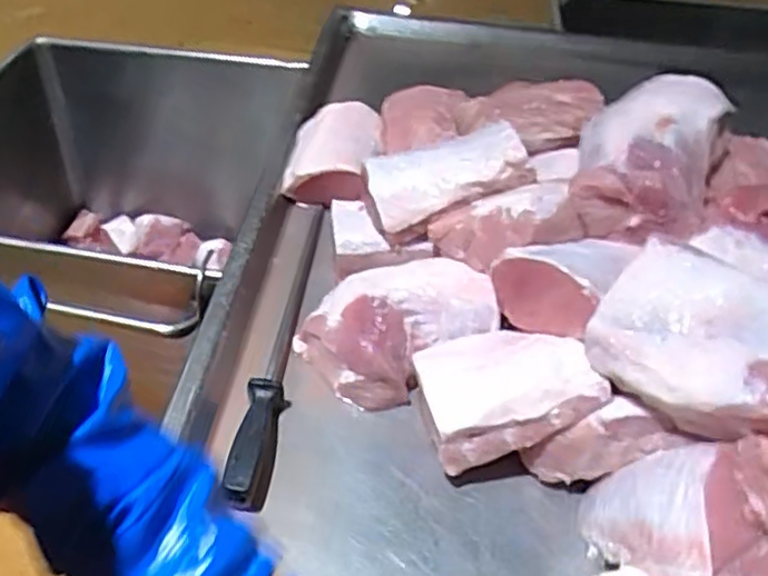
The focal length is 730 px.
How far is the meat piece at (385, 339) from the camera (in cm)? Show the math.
Opposite edges: (337, 396), (486, 274)
Real size ≈ 18.9 cm
Size in the image = sqrt((486 - 337)^2 + (396 - 274)^2) = 193 px
Depth = focal length * real size / size in the image = 730 * 18.9 / 193 = 71.5 cm
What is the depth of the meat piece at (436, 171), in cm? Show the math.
Opposite edges: (372, 201), (526, 149)
Real size ≈ 16.7 cm
Size in the image = sqrt((526 - 372)^2 + (201 - 149)^2) = 163 px
Depth = focal length * real size / size in the image = 730 * 16.7 / 163 = 74.8 cm
